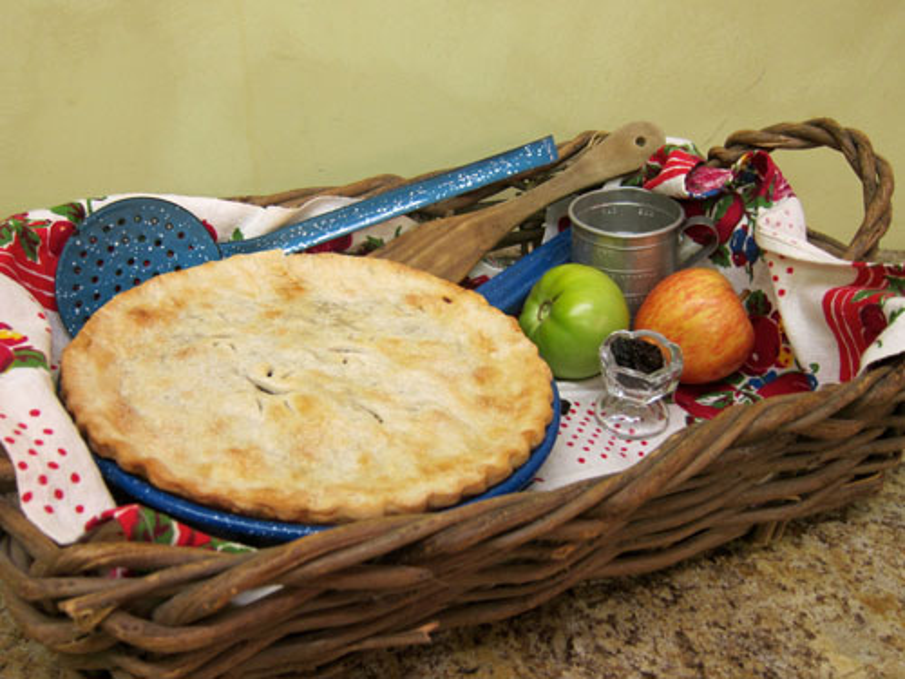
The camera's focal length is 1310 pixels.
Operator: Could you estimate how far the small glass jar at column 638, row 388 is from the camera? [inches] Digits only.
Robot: 29.2
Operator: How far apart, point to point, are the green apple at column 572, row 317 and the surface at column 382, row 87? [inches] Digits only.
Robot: 9.8
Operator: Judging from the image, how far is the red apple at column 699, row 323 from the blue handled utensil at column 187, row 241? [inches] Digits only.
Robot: 12.2
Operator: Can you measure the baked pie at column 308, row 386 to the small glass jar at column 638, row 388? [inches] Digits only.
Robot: 7.4
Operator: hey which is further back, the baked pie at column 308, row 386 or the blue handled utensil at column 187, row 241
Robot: blue handled utensil
